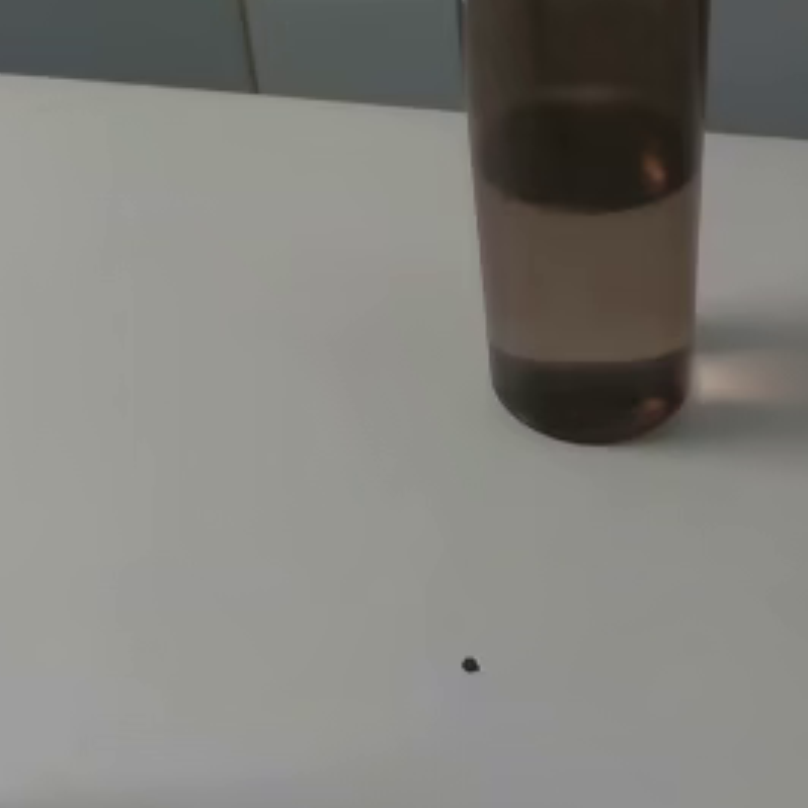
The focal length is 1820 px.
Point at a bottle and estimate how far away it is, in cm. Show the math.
Position in the image: (581, 16)
Endpoints: (475, 183), (697, 183)
Apparent size = 697 - 475 = 222 px
Actual size: about 6.1 cm
Depth = focal length * actual size / apparent size = 1820 * 6.1 / 222 = 50.0 cm
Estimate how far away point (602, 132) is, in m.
0.482
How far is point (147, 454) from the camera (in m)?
0.540
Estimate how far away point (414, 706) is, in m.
0.467
